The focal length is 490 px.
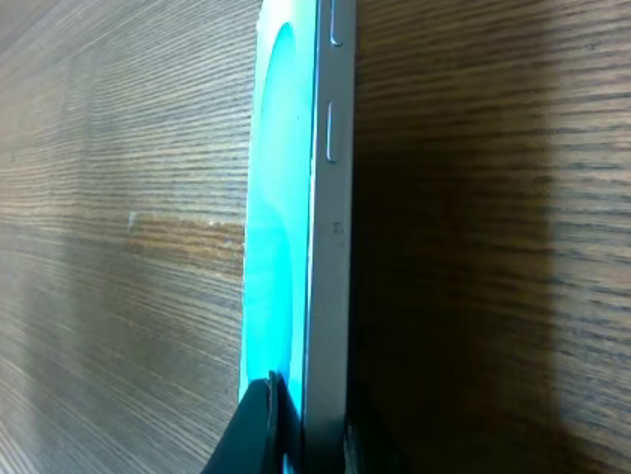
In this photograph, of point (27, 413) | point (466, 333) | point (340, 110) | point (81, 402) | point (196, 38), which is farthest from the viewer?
point (27, 413)

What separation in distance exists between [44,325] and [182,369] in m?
0.133

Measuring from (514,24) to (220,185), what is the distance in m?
0.102

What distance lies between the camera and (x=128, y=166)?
0.694 feet

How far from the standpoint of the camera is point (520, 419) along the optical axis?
0.305 feet

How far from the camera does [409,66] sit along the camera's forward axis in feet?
0.386

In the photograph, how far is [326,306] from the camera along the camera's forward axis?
3.07 inches

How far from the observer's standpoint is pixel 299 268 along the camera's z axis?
0.082m

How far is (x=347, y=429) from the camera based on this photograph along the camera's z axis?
3.02 inches

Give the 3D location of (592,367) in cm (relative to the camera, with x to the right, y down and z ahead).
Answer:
(4.9, 2.3, 8.6)

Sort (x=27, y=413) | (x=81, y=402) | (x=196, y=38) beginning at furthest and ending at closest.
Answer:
(x=27, y=413)
(x=81, y=402)
(x=196, y=38)

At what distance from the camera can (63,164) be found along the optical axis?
0.867ft

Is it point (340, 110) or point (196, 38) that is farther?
point (196, 38)

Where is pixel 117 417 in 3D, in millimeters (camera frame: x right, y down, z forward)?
(-79, 72, 196)

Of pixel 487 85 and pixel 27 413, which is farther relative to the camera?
pixel 27 413

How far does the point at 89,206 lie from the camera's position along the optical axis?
0.235m

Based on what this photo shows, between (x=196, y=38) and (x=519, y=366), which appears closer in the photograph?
(x=519, y=366)

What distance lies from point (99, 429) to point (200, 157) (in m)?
0.124

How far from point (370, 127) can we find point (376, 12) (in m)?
0.031

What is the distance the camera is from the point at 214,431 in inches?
6.08

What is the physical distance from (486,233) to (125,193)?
16.2cm

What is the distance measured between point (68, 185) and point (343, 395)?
0.754 feet

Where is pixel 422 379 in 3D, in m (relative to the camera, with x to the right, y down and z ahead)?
(0.024, 0.031, 0.108)
